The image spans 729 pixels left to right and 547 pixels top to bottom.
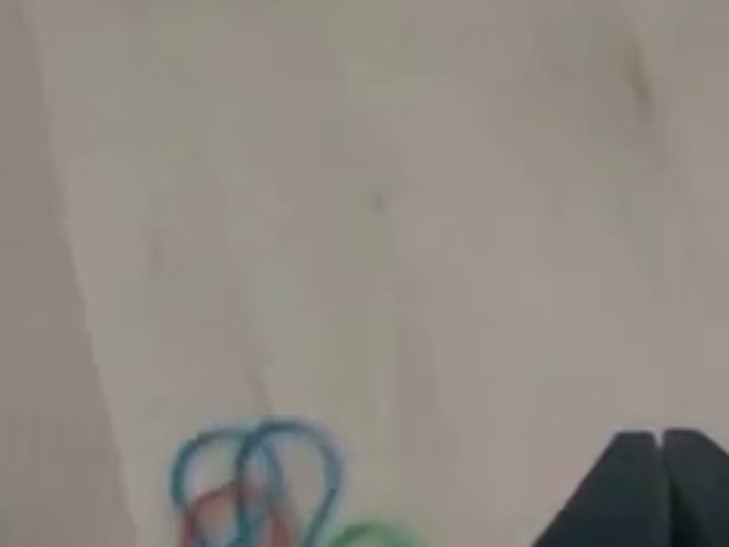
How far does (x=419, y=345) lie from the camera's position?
0.948 feet

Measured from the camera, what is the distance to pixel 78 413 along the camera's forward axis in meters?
0.305

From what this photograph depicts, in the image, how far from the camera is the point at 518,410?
0.277 m

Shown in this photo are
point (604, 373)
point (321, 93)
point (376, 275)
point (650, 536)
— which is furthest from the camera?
point (321, 93)

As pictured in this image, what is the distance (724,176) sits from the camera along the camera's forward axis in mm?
285

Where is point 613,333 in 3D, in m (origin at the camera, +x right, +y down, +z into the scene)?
(0.071, 0.017, 0.278)

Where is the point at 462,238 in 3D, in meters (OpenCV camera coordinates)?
(0.030, -0.010, 0.296)

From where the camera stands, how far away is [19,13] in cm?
35.4

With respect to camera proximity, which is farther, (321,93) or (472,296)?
(321,93)

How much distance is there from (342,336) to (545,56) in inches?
4.19

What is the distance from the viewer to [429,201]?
0.302m

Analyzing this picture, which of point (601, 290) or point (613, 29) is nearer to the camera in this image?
point (601, 290)

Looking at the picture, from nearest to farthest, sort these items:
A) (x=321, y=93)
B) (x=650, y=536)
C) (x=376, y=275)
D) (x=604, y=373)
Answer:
(x=650, y=536) < (x=604, y=373) < (x=376, y=275) < (x=321, y=93)

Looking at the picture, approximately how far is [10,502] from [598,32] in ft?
0.728

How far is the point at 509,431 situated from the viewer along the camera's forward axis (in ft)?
0.903

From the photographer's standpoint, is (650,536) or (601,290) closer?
(650,536)

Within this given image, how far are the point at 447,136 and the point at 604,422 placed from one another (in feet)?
0.326

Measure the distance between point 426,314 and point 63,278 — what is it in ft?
0.365

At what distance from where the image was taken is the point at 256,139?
0.321 meters

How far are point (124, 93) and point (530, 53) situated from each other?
129mm

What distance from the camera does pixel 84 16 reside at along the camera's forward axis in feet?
1.143

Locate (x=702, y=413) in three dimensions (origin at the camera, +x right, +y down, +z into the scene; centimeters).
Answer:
(9.3, 3.8, 26.5)

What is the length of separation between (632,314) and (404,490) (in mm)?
81
